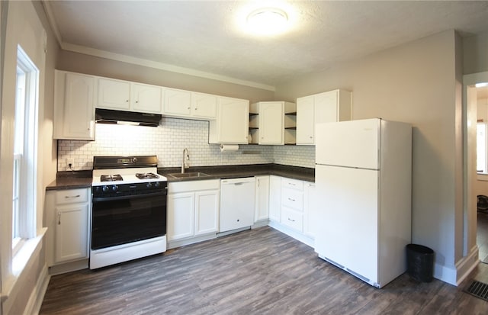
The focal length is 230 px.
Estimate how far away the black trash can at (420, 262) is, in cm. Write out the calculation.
Edge pixels: (420, 244), (420, 281)
Physical size: about 38.6 cm
Apparent size = 281 - 244 = 37 px
Depth = focal length * physical size / apparent size = 230 * 38.6 / 37 = 239.9 cm
